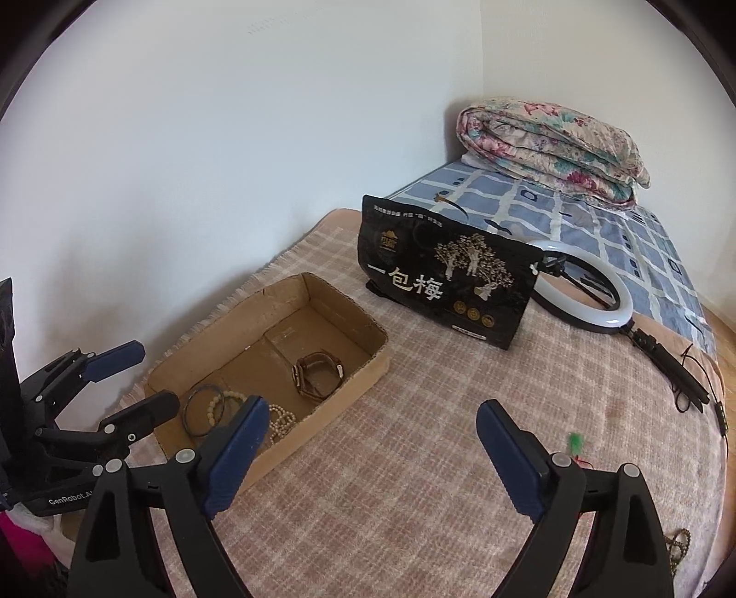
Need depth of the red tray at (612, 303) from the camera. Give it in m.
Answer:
There isn't a red tray in this view.
Is an open cardboard box visible? Answer yes or no.
Answer:
yes
